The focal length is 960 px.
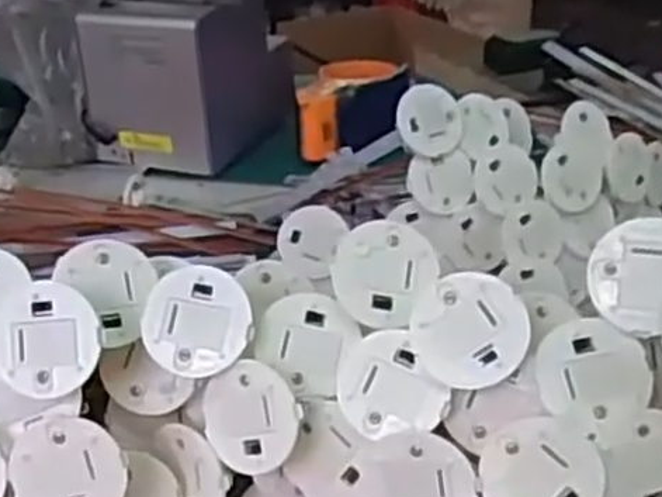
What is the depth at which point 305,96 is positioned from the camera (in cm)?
88.2

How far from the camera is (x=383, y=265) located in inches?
13.58

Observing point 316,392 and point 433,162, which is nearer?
point 316,392

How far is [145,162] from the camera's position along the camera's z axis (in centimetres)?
89.9

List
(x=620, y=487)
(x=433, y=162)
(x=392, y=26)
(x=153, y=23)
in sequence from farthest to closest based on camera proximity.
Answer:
(x=392, y=26) > (x=153, y=23) > (x=433, y=162) > (x=620, y=487)

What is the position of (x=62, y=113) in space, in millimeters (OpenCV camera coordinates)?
(-254, -128, 898)

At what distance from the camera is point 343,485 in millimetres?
333

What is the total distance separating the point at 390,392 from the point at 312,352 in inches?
1.35

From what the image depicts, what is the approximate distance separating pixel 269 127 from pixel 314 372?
2.049 ft

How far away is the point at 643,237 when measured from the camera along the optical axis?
330 mm

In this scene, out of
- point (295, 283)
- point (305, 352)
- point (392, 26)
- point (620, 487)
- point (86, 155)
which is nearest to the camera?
point (620, 487)

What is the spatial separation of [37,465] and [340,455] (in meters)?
0.10

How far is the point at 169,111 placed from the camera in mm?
850

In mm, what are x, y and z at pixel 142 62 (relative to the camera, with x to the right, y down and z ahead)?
(-166, -164, 845)

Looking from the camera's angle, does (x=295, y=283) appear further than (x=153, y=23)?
No

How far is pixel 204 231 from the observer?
76.6cm

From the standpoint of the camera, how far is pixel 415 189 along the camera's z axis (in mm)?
530

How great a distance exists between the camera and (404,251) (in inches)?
13.68

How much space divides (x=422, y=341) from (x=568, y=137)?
0.26 m

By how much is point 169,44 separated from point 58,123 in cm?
15.4

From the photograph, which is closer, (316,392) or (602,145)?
(316,392)

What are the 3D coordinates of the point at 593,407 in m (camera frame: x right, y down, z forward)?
(0.087, 0.053, 0.319)
